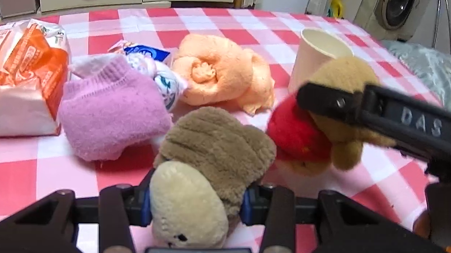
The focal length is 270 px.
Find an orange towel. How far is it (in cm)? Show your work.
Location: (220, 71)
Opposite edges: (220, 101), (230, 40)
Span in the image = sqrt((230 - 220)^2 + (101 - 40)^2) = 62 px
True span ≈ 5.8 cm
Depth = focal length * true span / span in the image = 270 * 5.8 / 62 = 25.3 cm
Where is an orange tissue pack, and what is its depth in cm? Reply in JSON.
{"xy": [12, 89], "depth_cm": 17.8}
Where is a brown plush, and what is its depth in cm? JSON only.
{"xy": [210, 156], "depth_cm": 11.6}
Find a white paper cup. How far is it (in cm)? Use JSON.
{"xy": [311, 58], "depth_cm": 26.2}
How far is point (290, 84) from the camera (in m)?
0.313
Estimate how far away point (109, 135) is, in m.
0.180
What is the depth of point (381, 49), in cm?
50.4
